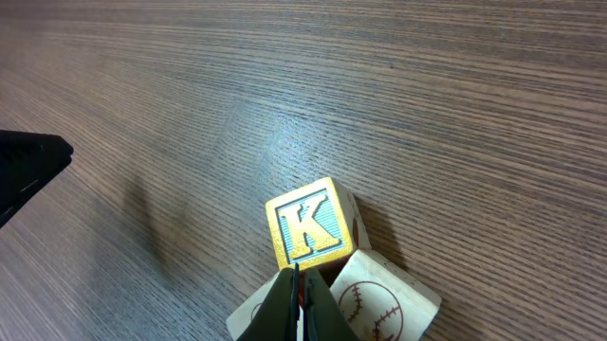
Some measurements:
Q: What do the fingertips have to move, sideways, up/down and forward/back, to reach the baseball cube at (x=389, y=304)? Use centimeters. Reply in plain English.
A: It needs 2.8 cm to the right, 0.6 cm down and 0.3 cm back.
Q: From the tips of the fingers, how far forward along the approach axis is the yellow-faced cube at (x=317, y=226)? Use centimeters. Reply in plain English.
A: It's 2.1 cm.
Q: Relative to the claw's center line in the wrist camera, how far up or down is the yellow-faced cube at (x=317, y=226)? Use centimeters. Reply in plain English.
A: 0.6 cm up relative to the gripper axis.
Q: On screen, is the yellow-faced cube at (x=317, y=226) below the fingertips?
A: No.
